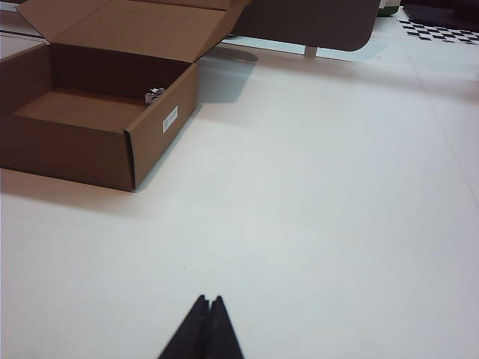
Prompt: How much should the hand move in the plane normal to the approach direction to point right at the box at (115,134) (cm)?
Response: left by 9.8 centimeters; down by 3.2 centimeters

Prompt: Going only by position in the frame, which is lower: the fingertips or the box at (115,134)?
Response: the fingertips

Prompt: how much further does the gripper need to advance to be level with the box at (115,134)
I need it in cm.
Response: 18.9 centimeters

